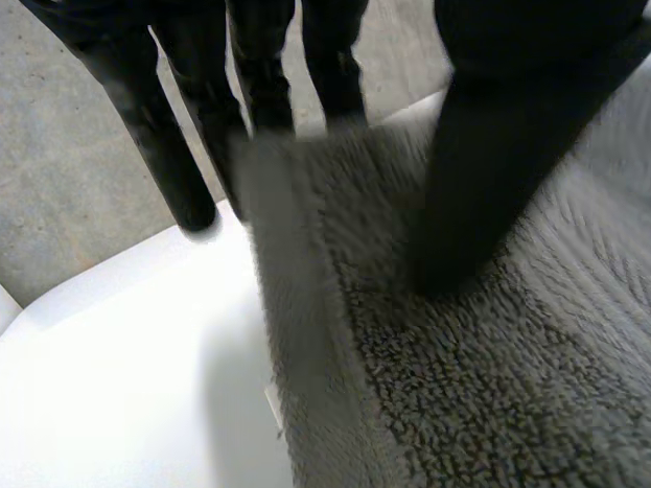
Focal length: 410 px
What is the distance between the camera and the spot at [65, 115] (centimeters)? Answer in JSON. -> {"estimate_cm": 44.9}
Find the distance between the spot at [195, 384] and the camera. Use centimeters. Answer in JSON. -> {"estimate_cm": 22.6}
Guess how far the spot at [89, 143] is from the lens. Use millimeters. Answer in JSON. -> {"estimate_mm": 464}
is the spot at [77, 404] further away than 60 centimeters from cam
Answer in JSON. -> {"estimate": false}
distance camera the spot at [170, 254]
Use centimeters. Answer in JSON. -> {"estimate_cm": 41.8}
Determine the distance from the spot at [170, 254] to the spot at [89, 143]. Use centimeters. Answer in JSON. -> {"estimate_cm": 17.3}
